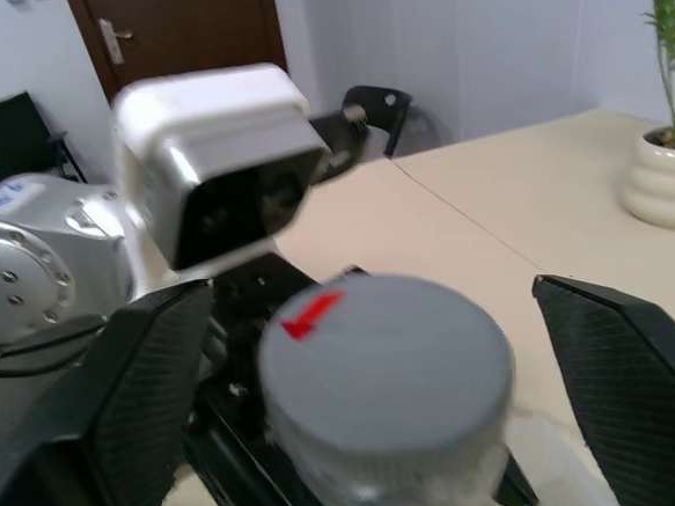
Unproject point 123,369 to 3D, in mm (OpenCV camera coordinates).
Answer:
(-29, 16, 63)

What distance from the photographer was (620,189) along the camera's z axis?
53.8cm

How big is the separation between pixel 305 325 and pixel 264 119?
0.051m

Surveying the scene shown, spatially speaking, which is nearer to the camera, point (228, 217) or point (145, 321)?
point (145, 321)

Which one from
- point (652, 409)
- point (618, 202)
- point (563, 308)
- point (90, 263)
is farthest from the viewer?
point (618, 202)

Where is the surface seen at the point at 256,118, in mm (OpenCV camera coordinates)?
(-19, -32, 109)

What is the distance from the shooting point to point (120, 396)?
0.199 feet

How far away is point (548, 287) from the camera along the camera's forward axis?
0.095 metres

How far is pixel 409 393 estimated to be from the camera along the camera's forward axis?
0.251ft

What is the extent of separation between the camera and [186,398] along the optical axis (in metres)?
0.080

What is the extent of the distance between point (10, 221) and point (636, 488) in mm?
211

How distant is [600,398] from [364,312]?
0.044 m

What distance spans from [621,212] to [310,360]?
1.710 feet

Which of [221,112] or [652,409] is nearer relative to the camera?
[652,409]

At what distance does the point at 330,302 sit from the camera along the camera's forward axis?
0.094m

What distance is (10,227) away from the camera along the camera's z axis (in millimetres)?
179

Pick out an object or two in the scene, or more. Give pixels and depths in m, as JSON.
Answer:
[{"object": "lid", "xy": [382, 368], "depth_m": 0.080}]

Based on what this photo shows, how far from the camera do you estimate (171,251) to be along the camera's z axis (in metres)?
0.120
